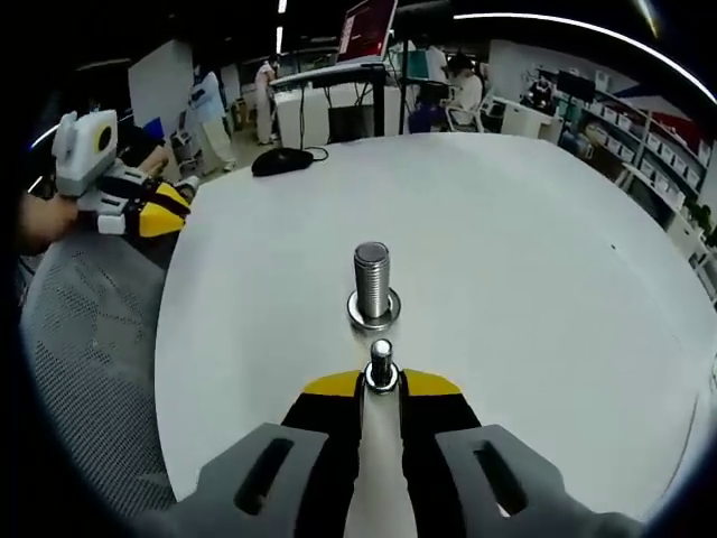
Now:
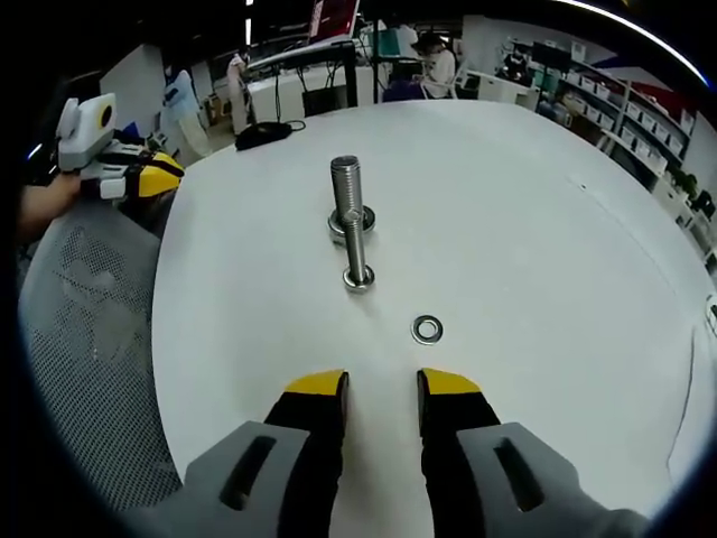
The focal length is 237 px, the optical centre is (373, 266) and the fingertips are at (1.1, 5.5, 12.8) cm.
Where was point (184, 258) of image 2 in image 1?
[191, 286]
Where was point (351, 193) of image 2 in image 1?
[377, 287]
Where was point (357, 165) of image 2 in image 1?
[387, 260]
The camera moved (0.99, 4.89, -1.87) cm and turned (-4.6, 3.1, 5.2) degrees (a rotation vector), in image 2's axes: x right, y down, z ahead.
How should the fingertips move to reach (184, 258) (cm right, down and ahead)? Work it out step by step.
In image 1: (191, 286)
Lens distortion: too large to triangulate
Estimated depth: about 18.3 cm
Right of the camera: about -19.2 cm
Down from the camera: about -0.8 cm
From the fingertips = (right, down, depth) - fingertips = (-19.2, -0.8, 18.3) - (1.1, 5.5, 12.8) = (-20.3, -6.3, 5.5) cm
If I closed now, would that point be between the fingertips? no
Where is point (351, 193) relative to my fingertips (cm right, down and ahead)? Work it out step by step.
In image 1: (377, 287)
Lens distortion: small
Corrected for the turn = (377, 287) rotated by (4.6, -3.1, -5.2) degrees = (365, 268)
Disparity in y = 268 - 193 = 75 px
Pixels from centre = 268 - 266 = 2 px
Depth = (focal length * move down - pixels from centre * move ahead) / disparity = (237 * 4.89 - 2 * (-1.87)) / 75 = (1158.93 - (-3.74)) / 75 = 1162.67 / 75 = 15.5 cm
Right of the camera: about -1.5 cm
Down from the camera: about -5.0 cm
From the fingertips = (right, down, depth) - fingertips = (-1.5, -5.0, 15.5) - (1.1, 5.5, 12.8) = (-2.6, -10.5, 2.7) cm
If I closed now, would that point be between the fingertips? no
